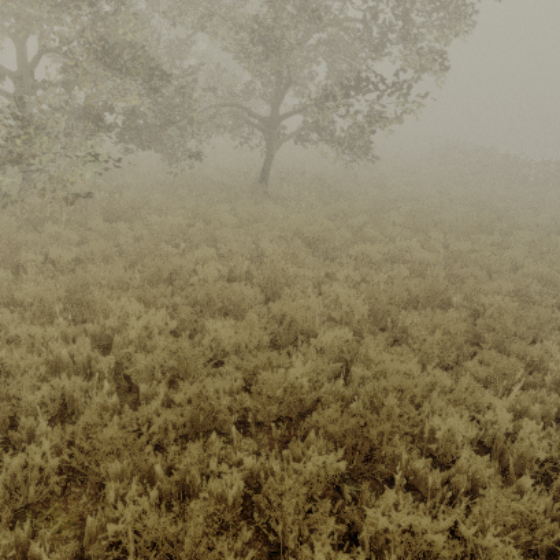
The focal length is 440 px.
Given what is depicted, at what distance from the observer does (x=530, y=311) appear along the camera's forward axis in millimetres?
7537

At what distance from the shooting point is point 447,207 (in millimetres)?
16184

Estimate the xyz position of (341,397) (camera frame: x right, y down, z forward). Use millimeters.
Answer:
(714, 1383, 5304)

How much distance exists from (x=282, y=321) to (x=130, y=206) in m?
6.70

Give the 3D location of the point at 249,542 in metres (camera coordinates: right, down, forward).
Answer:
(-0.26, 2.13, 3.65)

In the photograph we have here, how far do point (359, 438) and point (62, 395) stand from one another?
131 inches

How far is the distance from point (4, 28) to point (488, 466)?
14.1 meters

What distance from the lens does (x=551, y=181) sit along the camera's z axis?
87.7 ft

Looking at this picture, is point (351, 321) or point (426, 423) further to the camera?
point (351, 321)

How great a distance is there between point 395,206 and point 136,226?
912cm

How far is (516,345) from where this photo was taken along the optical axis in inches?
258

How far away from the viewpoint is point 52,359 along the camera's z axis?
509cm

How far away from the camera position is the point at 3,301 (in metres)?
5.97

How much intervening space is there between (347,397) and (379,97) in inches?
383

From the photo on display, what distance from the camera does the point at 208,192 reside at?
45.4 feet

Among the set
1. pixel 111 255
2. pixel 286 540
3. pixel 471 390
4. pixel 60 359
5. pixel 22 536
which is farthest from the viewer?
pixel 111 255

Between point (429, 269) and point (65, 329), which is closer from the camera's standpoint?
point (65, 329)

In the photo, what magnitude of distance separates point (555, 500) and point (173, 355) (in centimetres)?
416

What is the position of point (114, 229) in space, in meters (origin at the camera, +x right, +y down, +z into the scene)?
(-3.86, -1.19, 9.92)

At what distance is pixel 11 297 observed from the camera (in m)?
6.20

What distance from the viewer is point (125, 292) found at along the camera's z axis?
23.2ft

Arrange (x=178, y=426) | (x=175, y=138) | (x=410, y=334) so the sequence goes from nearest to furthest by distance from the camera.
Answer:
(x=178, y=426)
(x=410, y=334)
(x=175, y=138)

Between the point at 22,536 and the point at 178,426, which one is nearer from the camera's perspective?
the point at 22,536
